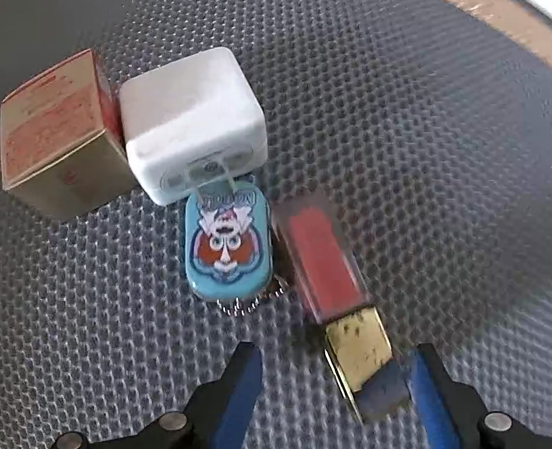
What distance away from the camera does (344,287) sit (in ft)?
0.420

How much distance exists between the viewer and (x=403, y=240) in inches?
5.94

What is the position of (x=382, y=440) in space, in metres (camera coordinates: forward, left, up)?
(0.127, -0.041, -0.089)

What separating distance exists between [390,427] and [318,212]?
93 mm

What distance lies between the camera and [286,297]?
0.143 m

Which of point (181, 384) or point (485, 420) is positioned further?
point (181, 384)

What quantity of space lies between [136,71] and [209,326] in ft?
0.424

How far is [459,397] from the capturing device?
0.247ft

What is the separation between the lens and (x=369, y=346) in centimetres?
12.4

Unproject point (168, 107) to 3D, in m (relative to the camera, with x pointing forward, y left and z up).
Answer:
(0.117, 0.038, 0.040)

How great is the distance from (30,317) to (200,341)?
8.2 cm

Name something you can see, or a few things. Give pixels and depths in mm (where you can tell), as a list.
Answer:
- lipstick (335,294)
- small brown carton (55,139)
- grey honeycomb mat (490,175)
- light blue tin (228,246)
- white charger (192,124): 115 mm

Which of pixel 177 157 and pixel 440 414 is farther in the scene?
pixel 177 157

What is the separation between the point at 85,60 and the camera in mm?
113

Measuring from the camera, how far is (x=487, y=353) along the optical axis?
0.454 ft

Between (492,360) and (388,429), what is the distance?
5.9cm

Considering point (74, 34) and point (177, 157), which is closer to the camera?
point (177, 157)

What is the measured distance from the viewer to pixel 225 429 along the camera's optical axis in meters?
0.076
